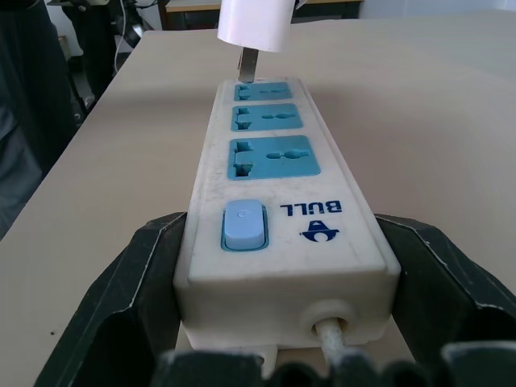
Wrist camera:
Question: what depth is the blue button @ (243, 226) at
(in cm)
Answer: approx. 8.1 cm

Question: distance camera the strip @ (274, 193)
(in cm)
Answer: approx. 9.7 cm

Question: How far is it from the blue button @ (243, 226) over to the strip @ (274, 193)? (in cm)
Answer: approx. 2.0 cm

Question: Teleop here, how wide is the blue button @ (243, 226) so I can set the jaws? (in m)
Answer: approx. 0.012 m

